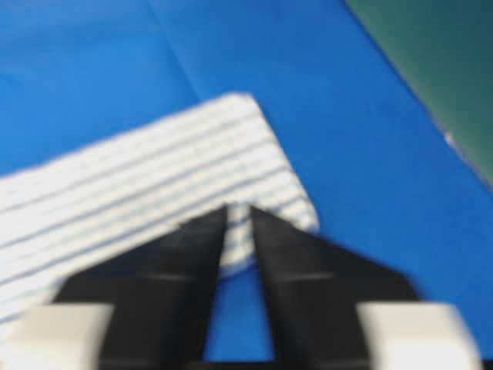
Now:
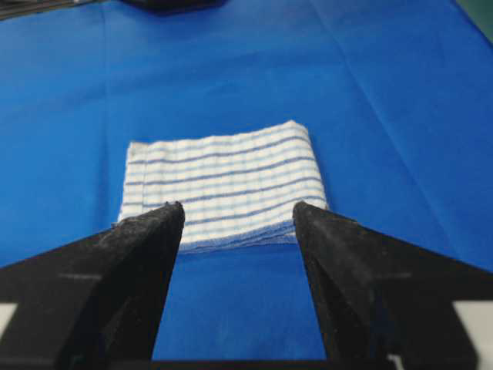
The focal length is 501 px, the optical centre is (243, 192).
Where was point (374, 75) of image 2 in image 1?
[198, 53]
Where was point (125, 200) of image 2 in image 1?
out of view
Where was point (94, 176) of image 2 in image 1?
out of view
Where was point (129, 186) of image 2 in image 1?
out of view
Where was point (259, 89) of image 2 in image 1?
[55, 96]
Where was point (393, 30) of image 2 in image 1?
out of view
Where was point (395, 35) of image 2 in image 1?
out of view
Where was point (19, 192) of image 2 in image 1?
out of view
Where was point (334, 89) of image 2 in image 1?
[151, 82]
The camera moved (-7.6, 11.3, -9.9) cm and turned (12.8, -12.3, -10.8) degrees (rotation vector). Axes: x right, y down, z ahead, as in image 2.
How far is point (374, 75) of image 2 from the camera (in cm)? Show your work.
In image 1: (198, 53)
Lens distortion: small
With the camera's turn undone = (198, 53) rotated by (-12.8, 12.3, 10.8) degrees = (321, 172)
Parallax in y = 172 − 75 = 97 px
Pixels from centre = 172 − 192 = -20 px
Depth = (focal length × move down − pixels from centre × move ahead) / parallax = (501 × 11.3 − (-20) × (-9.9)) / 97 = (5661.3 − 198) / 97 = 5463.3 / 97 = 56.3 cm
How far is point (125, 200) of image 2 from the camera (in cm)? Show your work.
In image 1: out of view, so can't triangulate
Depth by eye ≈ 44.7 cm
